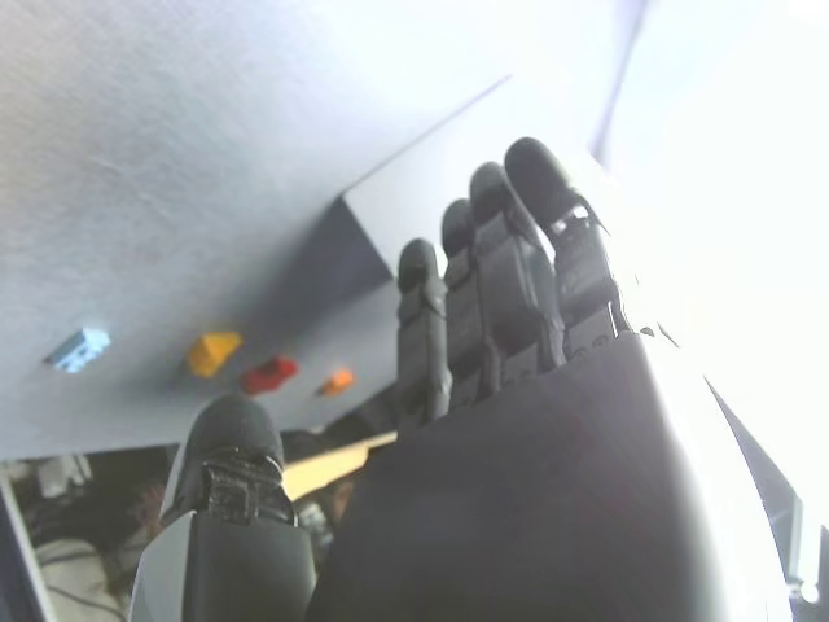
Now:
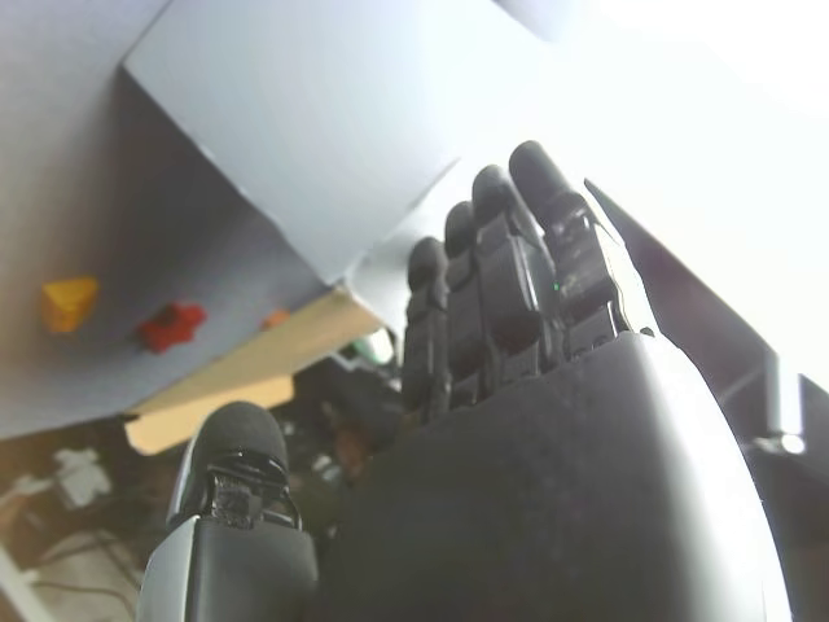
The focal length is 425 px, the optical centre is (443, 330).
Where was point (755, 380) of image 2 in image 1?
[783, 520]
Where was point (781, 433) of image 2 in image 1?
[801, 580]
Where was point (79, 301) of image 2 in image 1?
[226, 353]
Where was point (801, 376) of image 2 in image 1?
[822, 527]
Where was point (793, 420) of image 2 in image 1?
[812, 570]
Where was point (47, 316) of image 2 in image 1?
[194, 360]
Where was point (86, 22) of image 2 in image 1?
[333, 169]
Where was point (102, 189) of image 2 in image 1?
[282, 273]
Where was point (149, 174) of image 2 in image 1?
[317, 265]
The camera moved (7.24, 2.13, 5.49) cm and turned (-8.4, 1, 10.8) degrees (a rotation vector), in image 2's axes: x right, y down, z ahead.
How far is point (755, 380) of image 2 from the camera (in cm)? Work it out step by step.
Match in image 1: (783, 520)
Lens distortion: small
Without the rotation = (783, 520) rotated by (8.4, -1, -10.8) degrees = (780, 386)
Disparity in x = 780 - 755 = 25 px
Pixels from centre = 780 - 443 = 337 px
Depth = (focal length · move right - pixels from centre · move ahead) / disparity = (425 · 7.24 - 337 · 5.49) / 25 = (3077 - 1850.13) / 25 = 1226.87 / 25 = 49.1 cm
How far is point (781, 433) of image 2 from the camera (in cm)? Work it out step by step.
Match in image 1: (801, 580)
Lens distortion: too large to triangulate
Depth ≈ 44.4 cm
